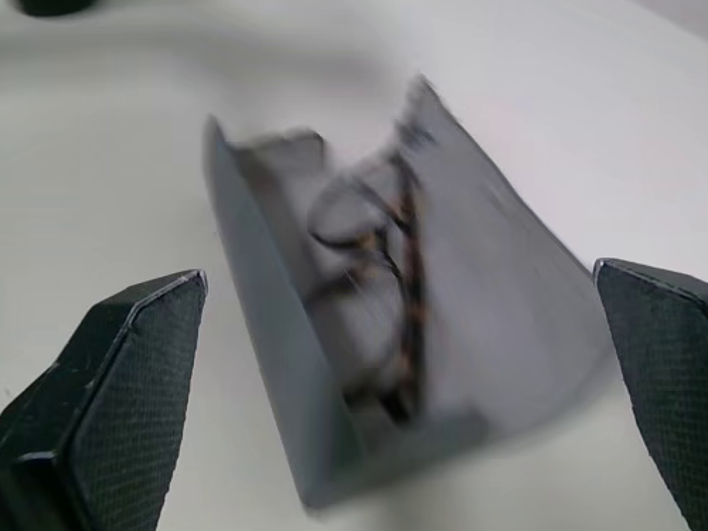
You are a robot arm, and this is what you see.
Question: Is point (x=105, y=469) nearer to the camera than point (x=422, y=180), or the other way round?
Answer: point (x=105, y=469)

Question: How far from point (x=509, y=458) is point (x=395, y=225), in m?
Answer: 0.106

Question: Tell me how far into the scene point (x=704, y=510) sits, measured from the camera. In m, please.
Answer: 0.073

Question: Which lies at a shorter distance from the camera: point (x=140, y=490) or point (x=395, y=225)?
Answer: point (x=140, y=490)

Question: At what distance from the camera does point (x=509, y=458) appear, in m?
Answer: 0.169

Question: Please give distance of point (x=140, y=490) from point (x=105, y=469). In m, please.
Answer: 0.011

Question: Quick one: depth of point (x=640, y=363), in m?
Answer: 0.088

